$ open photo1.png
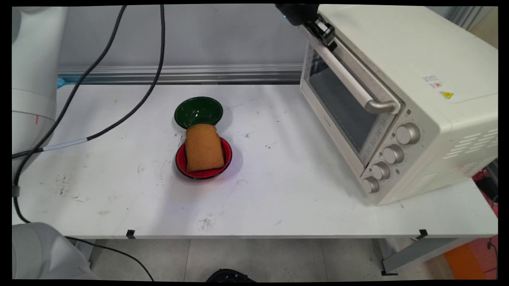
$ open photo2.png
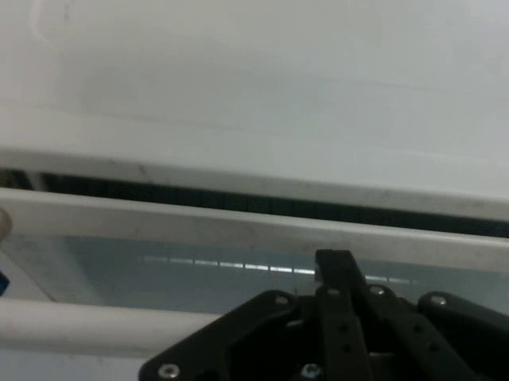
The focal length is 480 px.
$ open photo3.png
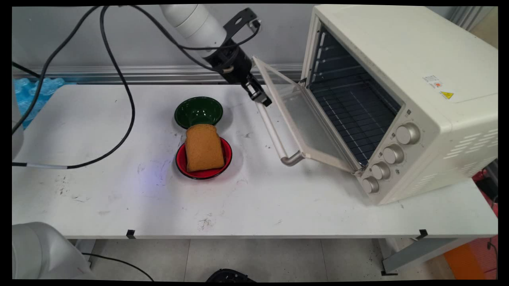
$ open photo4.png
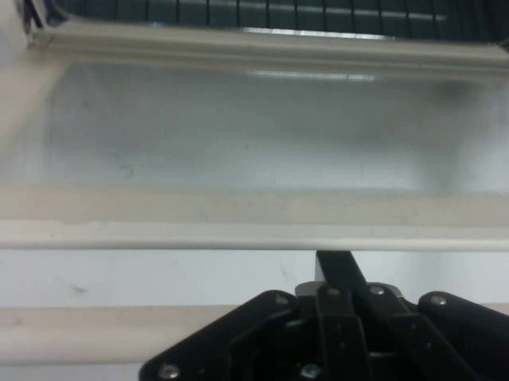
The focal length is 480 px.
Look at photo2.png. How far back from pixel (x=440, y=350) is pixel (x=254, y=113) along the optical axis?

9.9cm

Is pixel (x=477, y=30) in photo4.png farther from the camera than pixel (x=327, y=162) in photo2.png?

Yes

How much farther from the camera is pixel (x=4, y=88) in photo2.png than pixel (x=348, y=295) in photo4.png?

5.6cm

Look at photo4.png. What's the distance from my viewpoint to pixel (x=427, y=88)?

45.2cm

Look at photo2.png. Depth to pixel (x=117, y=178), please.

19.1cm

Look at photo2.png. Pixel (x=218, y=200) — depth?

20.0cm

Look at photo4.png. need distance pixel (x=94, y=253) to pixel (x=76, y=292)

3.0cm

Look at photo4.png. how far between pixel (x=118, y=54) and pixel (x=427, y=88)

27.7cm

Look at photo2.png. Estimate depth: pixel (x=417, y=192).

19.6cm

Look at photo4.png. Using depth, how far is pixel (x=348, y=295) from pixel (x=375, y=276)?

26.1cm

